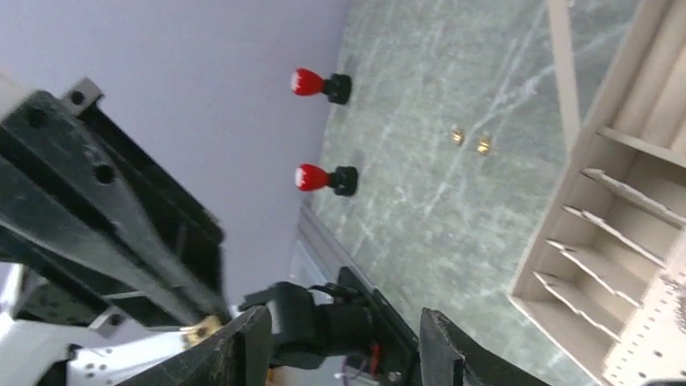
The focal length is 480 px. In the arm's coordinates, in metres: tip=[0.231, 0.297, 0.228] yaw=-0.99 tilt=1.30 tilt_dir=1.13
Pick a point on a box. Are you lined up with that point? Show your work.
Box: pixel (669, 284)
Where the gripper would land if it went straight down: (631, 311)
Error right in the picture ≈ 0.018 m
Error up in the picture ≈ 0.011 m
Picture right, in the arm's axes = (cos(yaw), sin(yaw)) = (cos(-0.99), sin(-0.99)) = (0.549, -0.836)
Picture up, in the arm's axes = (-sin(yaw), cos(yaw)) = (0.836, 0.549)
Move = error right * picture right + error up * picture up = 0.018 * (0.549, -0.836) + 0.011 * (0.836, 0.549) = (0.019, -0.009) m
Target = tip + move = (0.231, 0.297) + (0.019, -0.009) = (0.250, 0.288) m
Distance to move = sqrt(0.019^2 + (-0.009)^2) = 0.021 m
Lined up (within 0.02 m)? 0.021 >= 0.02, so no
